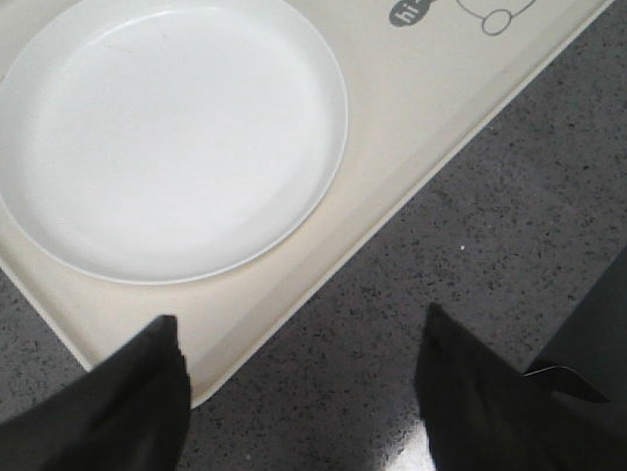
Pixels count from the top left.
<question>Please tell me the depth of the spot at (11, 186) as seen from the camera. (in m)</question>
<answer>0.284 metres</answer>
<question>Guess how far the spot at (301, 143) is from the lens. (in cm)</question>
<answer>30.6 centimetres</answer>
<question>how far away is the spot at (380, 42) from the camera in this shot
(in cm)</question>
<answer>33.1 centimetres</answer>
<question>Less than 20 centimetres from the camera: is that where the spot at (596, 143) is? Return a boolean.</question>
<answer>false</answer>
